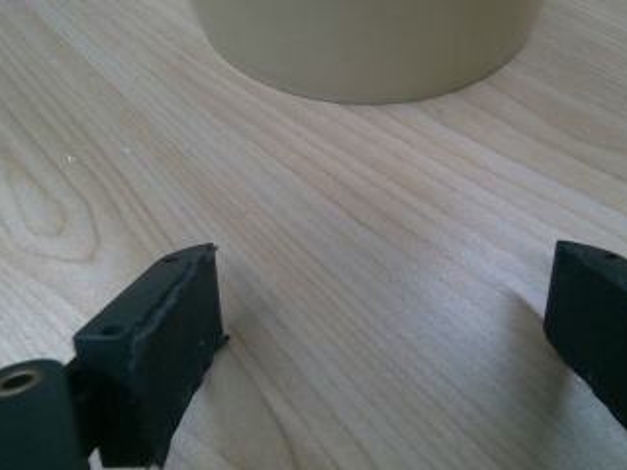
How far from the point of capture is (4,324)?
0.110 m

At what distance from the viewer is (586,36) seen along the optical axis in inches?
5.82

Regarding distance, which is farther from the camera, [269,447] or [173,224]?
[173,224]

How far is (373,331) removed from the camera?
0.101 metres

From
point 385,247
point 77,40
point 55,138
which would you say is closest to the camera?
point 385,247

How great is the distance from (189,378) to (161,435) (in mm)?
12

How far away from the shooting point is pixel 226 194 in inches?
4.89

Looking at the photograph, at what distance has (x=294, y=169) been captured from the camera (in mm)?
127

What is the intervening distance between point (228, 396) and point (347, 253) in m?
0.045

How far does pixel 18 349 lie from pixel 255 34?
105 mm

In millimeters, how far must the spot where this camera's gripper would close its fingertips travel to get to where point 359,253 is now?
6

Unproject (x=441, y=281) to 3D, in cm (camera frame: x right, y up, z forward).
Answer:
(3.3, -1.2, 10.6)

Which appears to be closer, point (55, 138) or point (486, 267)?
point (486, 267)

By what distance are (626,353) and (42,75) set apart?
18.6cm

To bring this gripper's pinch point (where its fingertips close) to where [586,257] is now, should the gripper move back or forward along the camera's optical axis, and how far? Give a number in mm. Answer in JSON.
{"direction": "back", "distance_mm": 37}

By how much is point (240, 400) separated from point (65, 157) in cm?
9.4

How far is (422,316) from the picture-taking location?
102mm

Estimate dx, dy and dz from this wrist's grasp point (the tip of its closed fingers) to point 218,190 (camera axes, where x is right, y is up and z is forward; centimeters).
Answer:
(-4.5, 2.1, 1.4)

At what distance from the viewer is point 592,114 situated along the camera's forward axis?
0.129 metres

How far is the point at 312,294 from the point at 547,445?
0.062 metres

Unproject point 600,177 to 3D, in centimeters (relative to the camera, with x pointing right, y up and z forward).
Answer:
(8.4, 1.7, 11.8)

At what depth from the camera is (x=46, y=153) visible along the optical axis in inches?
5.39

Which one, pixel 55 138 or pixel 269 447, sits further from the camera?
pixel 55 138

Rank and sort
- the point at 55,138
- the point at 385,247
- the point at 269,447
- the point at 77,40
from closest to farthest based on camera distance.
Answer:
1. the point at 269,447
2. the point at 385,247
3. the point at 55,138
4. the point at 77,40

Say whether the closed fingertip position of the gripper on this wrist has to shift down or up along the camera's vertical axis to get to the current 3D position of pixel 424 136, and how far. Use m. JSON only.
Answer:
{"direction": "up", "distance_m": 0.039}

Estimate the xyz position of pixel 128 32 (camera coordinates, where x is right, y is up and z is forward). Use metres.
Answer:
(-0.069, 0.076, 0.164)

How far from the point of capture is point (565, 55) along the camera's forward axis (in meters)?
0.143
